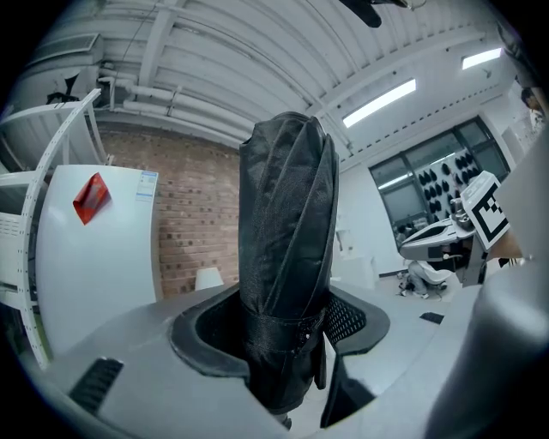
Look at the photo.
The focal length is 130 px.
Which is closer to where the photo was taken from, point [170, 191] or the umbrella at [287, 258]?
the umbrella at [287, 258]
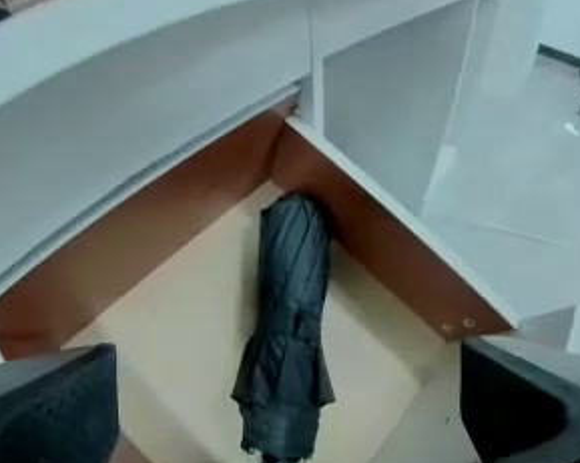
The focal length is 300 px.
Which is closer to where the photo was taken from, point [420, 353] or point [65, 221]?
point [65, 221]
